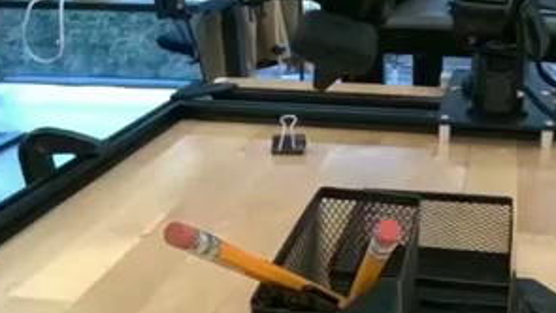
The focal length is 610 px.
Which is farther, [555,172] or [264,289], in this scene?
[555,172]

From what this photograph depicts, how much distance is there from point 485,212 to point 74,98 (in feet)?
10.92

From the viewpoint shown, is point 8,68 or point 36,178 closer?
point 36,178

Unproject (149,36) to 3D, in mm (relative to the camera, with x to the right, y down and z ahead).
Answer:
(-622, -598, 3333)

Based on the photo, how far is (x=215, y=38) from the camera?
2.31 metres

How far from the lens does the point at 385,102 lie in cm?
70.8

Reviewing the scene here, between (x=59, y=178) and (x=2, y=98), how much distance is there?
323.7 centimetres

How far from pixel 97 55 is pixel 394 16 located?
280.0 centimetres

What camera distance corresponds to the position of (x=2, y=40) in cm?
373.7

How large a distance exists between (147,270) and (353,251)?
179 mm

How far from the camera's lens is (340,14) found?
49.2 centimetres

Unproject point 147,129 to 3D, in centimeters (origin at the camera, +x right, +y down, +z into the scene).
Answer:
(-13.3, -2.7, 69.3)

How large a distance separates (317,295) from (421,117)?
430 mm

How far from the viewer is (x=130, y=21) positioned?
10.960 feet

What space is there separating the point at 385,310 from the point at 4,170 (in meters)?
2.88

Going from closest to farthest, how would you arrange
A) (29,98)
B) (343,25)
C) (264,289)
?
(264,289) < (343,25) < (29,98)

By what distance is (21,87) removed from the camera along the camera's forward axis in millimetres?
3739

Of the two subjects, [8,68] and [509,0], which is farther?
[8,68]

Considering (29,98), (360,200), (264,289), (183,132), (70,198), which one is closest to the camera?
(264,289)

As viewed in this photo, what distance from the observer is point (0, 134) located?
304.6 cm

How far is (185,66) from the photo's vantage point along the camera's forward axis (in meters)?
3.32

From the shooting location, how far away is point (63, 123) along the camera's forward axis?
10.334ft

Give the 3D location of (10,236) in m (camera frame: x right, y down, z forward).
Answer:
(-0.202, 0.064, 0.517)
